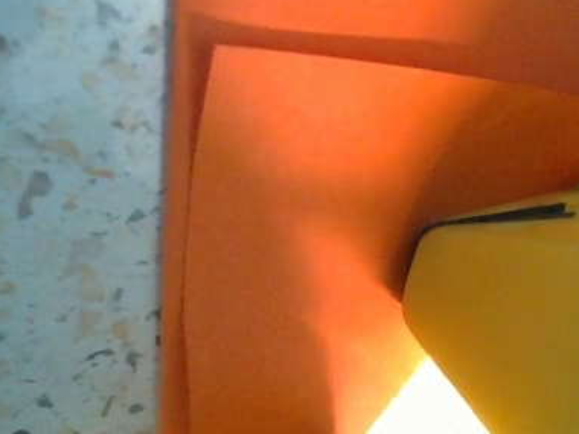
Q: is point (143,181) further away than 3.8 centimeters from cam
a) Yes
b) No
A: a) Yes
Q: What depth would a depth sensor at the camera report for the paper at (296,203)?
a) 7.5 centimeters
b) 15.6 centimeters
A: a) 7.5 centimeters
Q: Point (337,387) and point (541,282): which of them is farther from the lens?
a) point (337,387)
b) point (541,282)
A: a) point (337,387)
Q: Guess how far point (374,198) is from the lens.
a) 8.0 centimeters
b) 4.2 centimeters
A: a) 8.0 centimeters
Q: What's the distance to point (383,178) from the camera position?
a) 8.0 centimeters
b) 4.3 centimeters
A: a) 8.0 centimeters
